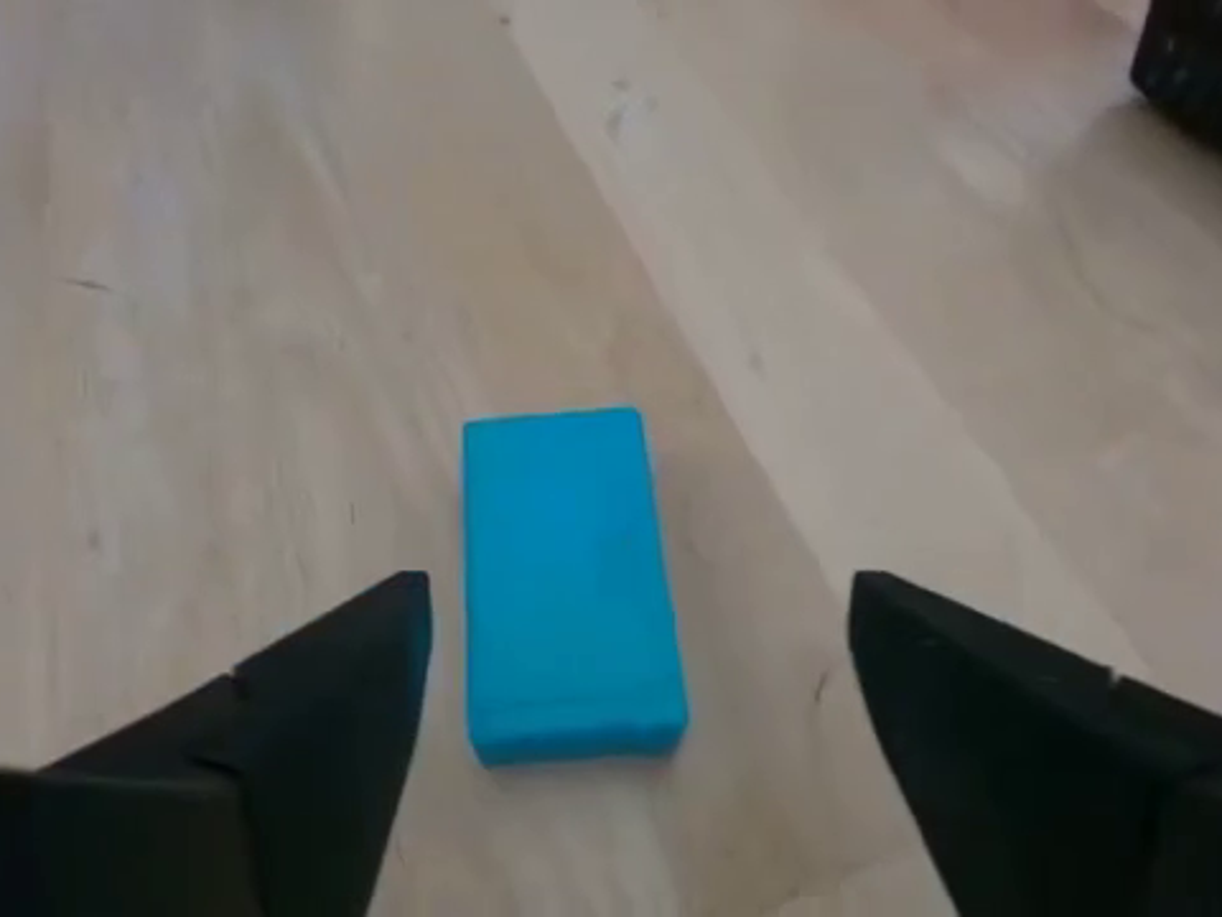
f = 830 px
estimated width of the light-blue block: 1.3 inches
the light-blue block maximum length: 2.4 inches
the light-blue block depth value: 5.1 inches
